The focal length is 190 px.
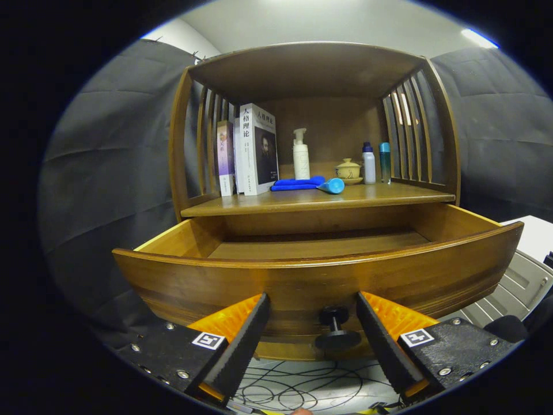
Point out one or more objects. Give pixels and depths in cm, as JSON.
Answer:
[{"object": "teal bottle", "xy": [385, 162], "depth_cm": 48.1}, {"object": "pulled-out wooden drawer", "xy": [315, 276], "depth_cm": 12.9}, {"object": "white pump bottle", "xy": [300, 154], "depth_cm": 50.8}, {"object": "folded blue cloth", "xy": [295, 184], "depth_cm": 49.1}, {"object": "small lidded teacup", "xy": [348, 170], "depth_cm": 47.5}, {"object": "blue tube", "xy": [332, 185], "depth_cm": 34.8}]

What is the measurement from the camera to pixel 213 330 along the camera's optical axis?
0.084 meters

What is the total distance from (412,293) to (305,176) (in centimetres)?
44.8

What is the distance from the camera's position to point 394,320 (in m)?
0.075

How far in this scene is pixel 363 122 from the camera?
54.1 centimetres

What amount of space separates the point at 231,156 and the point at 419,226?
524mm

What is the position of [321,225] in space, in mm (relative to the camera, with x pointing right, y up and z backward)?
(107, -50, -446)

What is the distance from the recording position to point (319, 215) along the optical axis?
1.444ft

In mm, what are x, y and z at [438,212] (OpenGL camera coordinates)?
(309, -9, -267)

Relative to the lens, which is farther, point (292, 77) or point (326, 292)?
point (292, 77)

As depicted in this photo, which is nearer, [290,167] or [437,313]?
[437,313]

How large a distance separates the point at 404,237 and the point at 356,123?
1.514 ft

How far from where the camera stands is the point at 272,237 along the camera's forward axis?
1.502 feet

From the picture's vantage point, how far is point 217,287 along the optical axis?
5.82 inches

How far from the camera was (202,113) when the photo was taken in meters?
0.387

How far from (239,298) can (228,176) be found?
1.328 ft

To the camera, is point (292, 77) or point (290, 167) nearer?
point (292, 77)

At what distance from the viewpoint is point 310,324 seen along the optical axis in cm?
13.9
